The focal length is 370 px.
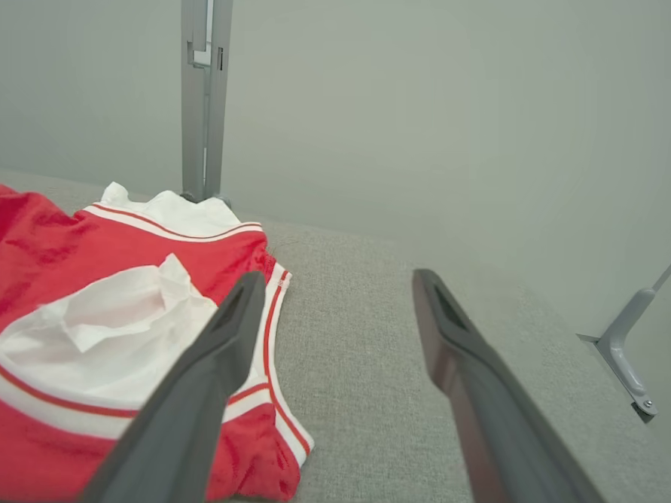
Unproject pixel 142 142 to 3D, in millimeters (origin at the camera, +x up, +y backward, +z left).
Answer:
(201, -669, 355)

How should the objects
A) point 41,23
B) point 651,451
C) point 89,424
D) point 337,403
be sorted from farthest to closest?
point 41,23 → point 651,451 → point 337,403 → point 89,424

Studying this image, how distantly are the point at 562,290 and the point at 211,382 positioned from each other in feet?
3.055

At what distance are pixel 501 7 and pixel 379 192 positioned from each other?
0.350 meters

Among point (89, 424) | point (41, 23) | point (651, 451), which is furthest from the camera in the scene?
point (41, 23)

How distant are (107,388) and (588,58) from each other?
0.775 metres

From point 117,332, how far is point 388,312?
0.212m

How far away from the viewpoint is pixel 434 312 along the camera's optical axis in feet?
0.289

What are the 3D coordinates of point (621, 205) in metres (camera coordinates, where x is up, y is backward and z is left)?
(0.089, -0.731, -0.560)

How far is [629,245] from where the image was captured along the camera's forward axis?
773mm

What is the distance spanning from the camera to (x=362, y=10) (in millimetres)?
575

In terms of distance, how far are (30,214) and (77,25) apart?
488mm

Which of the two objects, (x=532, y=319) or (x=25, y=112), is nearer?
(x=532, y=319)

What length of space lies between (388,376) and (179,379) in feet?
0.703

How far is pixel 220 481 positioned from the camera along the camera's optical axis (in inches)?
6.61

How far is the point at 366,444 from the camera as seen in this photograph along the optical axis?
0.216 metres

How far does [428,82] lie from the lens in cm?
62.6

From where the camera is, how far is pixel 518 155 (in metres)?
0.686

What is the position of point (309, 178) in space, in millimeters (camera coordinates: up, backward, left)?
(142, -715, 49)

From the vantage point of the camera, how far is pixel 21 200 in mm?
278

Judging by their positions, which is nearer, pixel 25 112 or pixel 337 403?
pixel 337 403

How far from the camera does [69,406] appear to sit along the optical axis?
16.4 centimetres

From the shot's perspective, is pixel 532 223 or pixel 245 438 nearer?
pixel 245 438
